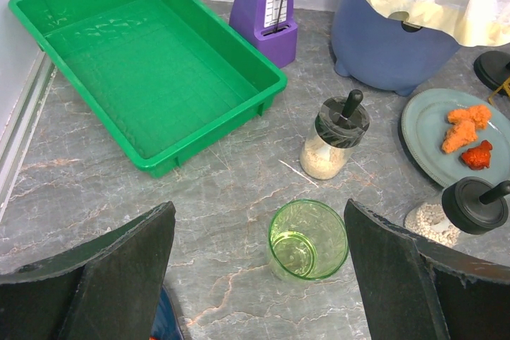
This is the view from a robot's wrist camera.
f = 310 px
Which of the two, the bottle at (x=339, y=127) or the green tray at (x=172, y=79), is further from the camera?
the green tray

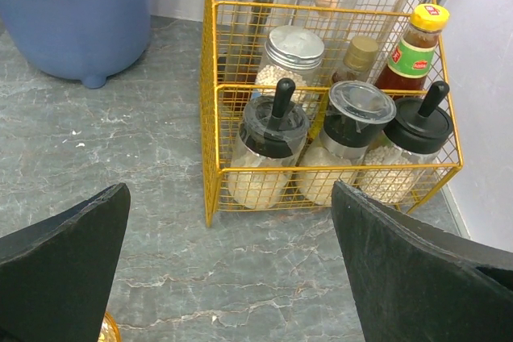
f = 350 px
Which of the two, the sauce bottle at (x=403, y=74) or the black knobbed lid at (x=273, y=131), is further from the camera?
the sauce bottle

